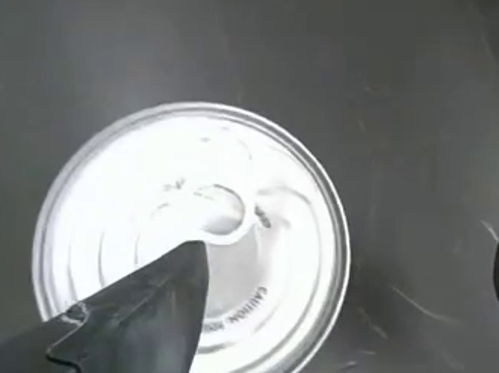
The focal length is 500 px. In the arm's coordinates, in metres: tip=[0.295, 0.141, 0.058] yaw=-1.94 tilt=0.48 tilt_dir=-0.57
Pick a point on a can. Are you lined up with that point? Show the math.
Can: pixel (192, 172)
Spot straight below the gripper: (336, 261)
Offset right in the picture: about -0.043 m
Offset up in the picture: about 0.026 m
Picture right, in the arm's axes = (cos(yaw), sin(yaw)) = (cos(-1.94), sin(-1.94)) = (-0.361, -0.933)
Picture up, in the arm's axes = (-sin(yaw), cos(yaw)) = (0.933, -0.361)
Move = offset right * picture right + offset up * picture up = -0.043 * (-0.361, -0.933) + 0.026 * (0.933, -0.361) = (0.040, 0.031) m
Target = tip + move = (0.295, 0.141) + (0.040, 0.031) = (0.335, 0.172) m
Distance to move = sqrt(0.040^2 + 0.031^2) = 0.051 m
Lined up (within 0.02 m)? 0.051 >= 0.02, so no
